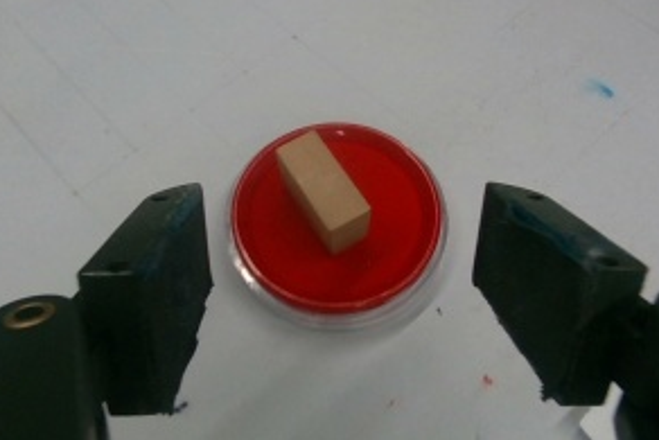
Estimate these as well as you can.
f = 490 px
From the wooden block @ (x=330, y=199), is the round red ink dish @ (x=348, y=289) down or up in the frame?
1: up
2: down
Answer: 2
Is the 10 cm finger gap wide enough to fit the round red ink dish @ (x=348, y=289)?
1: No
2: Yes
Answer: 2
